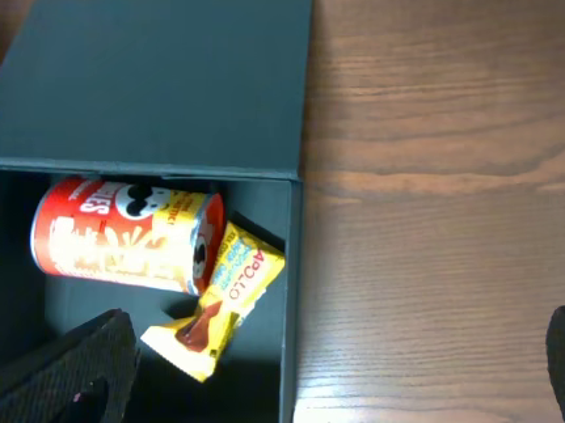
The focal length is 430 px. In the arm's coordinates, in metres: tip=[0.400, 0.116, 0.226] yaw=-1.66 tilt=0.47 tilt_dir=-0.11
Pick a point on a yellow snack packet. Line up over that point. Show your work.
Yellow snack packet: pixel (188, 339)
Spot straight below the gripper: (332, 241)
Error right in the image ≈ -0.100 m
Error up in the image ≈ -0.067 m
Image right, in the arm's axes = (cos(yaw), sin(yaw)) = (cos(-1.66), sin(-1.66)) = (-0.089, -0.996)
Image up, in the arm's axes = (-sin(yaw), cos(yaw)) = (0.996, -0.089)
Move = error right × image right + error up × image up = -0.100 × (-0.089, -0.996) + (-0.067) × (0.996, -0.089) = (-0.058, 0.106) m
Target = tip + move = (0.400, 0.116) + (-0.058, 0.106) = (0.342, 0.222) m
Distance to move = √((-0.058)² + 0.106²) = 0.121 m
Lined up before moving (within 0.02 m)? 0.121 ≥ 0.02, so no
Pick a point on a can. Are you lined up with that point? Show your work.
Can: pixel (123, 233)
Spot straight below the gripper: (332, 241)
Error right in the image ≈ -0.127 m
Error up in the image ≈ 0.011 m
Image right, in the arm's axes = (cos(yaw), sin(yaw)) = (cos(-1.66), sin(-1.66)) = (-0.089, -0.996)
Image up, in the arm's axes = (-sin(yaw), cos(yaw)) = (0.996, -0.089)
Move = error right × image right + error up × image up = -0.127 × (-0.089, -0.996) + 0.011 × (0.996, -0.089) = (0.022, 0.126) m
Target = tip + move = (0.400, 0.116) + (0.022, 0.126) = (0.422, 0.242) m
Distance to move = √(0.022² + 0.126²) = 0.128 m
Lined up (within 0.02 m)? 0.128 ≥ 0.02, so no
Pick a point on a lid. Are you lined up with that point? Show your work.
Lid: pixel (150, 81)
Spot straight below the gripper: (332, 241)
Error right in the image ≈ -0.119 m
Error up in the image ≈ 0.108 m
Image right, in the arm's axes = (cos(yaw), sin(yaw)) = (cos(-1.66), sin(-1.66)) = (-0.089, -0.996)
Image up, in the arm's axes = (-sin(yaw), cos(yaw)) = (0.996, -0.089)
Move = error right × image right + error up × image up = -0.119 × (-0.089, -0.996) + 0.108 × (0.996, -0.089) = (0.118, 0.109) m
Target = tip + move = (0.400, 0.116) + (0.118, 0.109) = (0.518, 0.225) m
Distance to move = √(0.118² + 0.109²) = 0.161 m
Lined up (within 0.02 m)? 0.161 ≥ 0.02, so no
